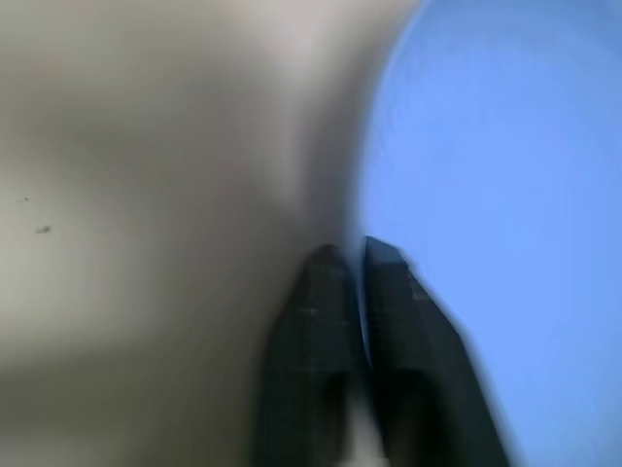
Is the distance from the camera to the surface at (235, 20) smaller than the distance from the camera to the surface at (60, 153)? Return a boolean.
Answer: False
Is the distance from the camera to the surface at (285, 211) smaller than the distance from the camera to the surface at (482, 42)? Return a boolean.
Answer: True
Is the distance from the camera to the surface at (484, 249) smaller than the distance from the camera to the surface at (357, 295)? Return a boolean.
Answer: False
What's the depth of the surface at (394, 125) in this frame? Answer in a sentence.
Answer: The estimated depth of the surface at (394, 125) from the camera is 11.1 centimeters.
